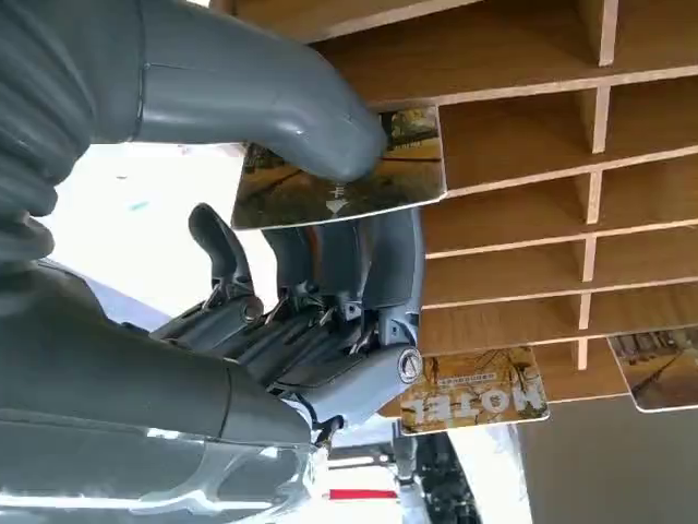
Need depth of the point at [674, 210] from the camera.
A) 14.6 cm B) 6.6 cm C) 32.0 cm
A)
i need the depth for the point at [550, 496]
A) 40.9 cm B) 92.2 cm C) 61.4 cm D) 27.2 cm
D)
From the camera, how far is the point at [668, 247]?
A) 7.7 cm B) 3.6 cm C) 16.3 cm D) 34.8 cm
C)
the point at [638, 425] further than 40 cm from cam
A) Yes B) No
B)
How far away from the viewer does the point at [520, 270] sit?
A) 18.0 cm B) 28.6 cm
A)
Camera-to-point at [444, 499] range?
A) 52.5 cm B) 184.2 cm C) 98.4 cm
B)
Camera-to-point at [683, 192] range?
A) 28.3 cm B) 14.7 cm
B)
Give an estimate of the distance between the point at [683, 192] and the point at [668, 247].
A) 4.8 cm B) 2.5 cm
B)
